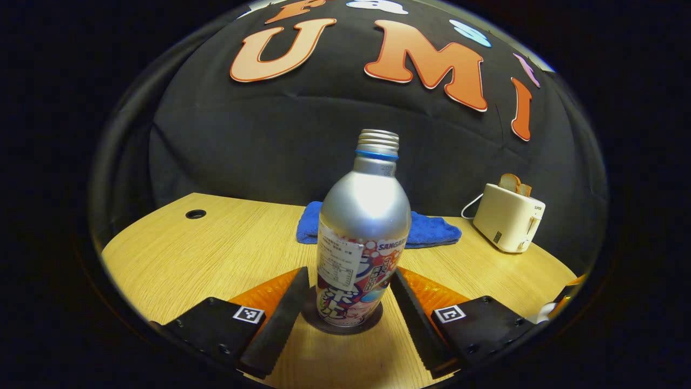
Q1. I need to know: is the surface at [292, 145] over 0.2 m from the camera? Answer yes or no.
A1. Yes

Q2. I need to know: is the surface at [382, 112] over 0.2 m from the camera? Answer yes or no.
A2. Yes

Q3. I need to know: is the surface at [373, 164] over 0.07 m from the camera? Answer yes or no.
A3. Yes

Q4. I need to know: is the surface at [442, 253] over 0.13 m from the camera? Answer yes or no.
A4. Yes

